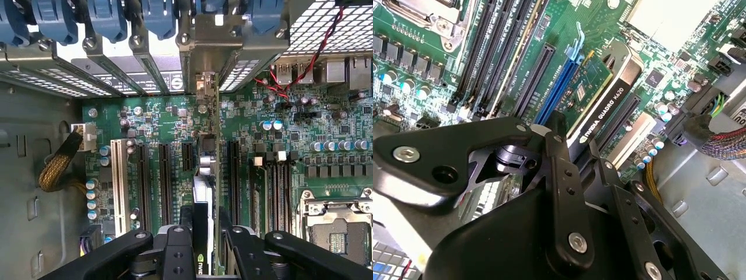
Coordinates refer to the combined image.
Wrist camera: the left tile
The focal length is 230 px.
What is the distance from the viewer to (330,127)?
207 millimetres

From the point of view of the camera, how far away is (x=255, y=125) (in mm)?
207

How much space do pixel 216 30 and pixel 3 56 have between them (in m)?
0.09

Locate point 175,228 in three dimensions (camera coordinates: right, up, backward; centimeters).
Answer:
(-0.6, -4.5, -12.0)

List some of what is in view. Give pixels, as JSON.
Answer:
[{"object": "gpu", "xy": [216, 158]}]

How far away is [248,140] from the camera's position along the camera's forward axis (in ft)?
0.68

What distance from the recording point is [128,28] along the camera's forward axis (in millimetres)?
96

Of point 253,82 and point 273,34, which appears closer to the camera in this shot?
point 273,34

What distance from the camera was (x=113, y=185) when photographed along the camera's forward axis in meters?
0.20

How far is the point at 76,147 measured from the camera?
0.16m

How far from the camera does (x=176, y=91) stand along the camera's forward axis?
0.646 ft

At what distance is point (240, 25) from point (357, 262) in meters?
0.24

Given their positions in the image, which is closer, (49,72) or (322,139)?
(49,72)

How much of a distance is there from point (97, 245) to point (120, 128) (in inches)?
4.12

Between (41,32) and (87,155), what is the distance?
13.0cm

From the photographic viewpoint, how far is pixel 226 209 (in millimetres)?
210

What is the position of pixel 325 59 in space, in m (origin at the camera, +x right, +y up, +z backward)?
(0.108, 0.065, -0.177)

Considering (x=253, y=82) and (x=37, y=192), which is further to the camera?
(x=253, y=82)
